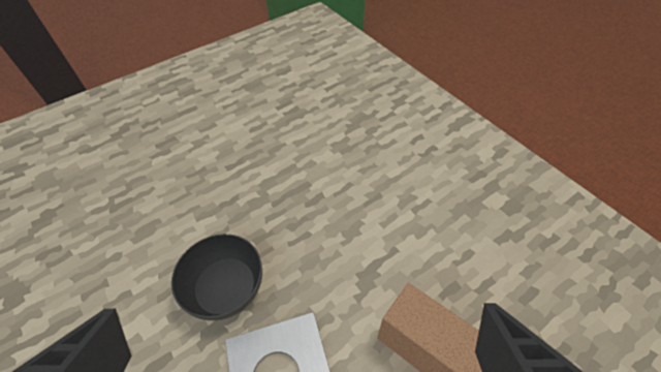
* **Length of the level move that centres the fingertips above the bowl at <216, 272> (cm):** 15.7
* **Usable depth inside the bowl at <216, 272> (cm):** 2.9
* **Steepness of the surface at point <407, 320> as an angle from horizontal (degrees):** 0
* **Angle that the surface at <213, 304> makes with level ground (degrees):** 0
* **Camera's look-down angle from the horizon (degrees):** 53
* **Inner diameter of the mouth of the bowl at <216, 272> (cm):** 8.0
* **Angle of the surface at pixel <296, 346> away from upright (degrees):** 90
